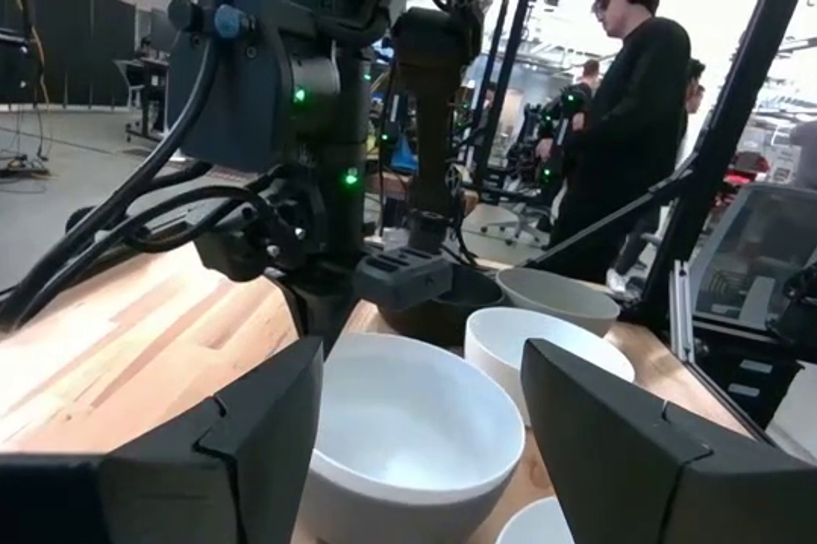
Left or right of the gripper: the white bowl at (499, 331)? Reply in plain English. -> Aligning the TCP with the white bowl at (499, 331) requires a shift to the right.
In which lateral direction, left or right, does the dark grey bowl at (432, 323) sit relative to the gripper? Reply in plain English. -> Relative to the gripper, the dark grey bowl at (432, 323) is on the right.
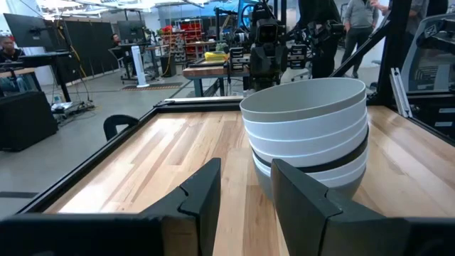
Left or right of the gripper: the white bowl at (313, 127)? Reply in plain English. -> Aligning the TCP with the white bowl at (313, 127) requires a shift to the right.
In which lateral direction, left or right, does the top bowl at (307, 99) sit relative to the gripper? Reply in plain English. -> Relative to the gripper, the top bowl at (307, 99) is on the right.
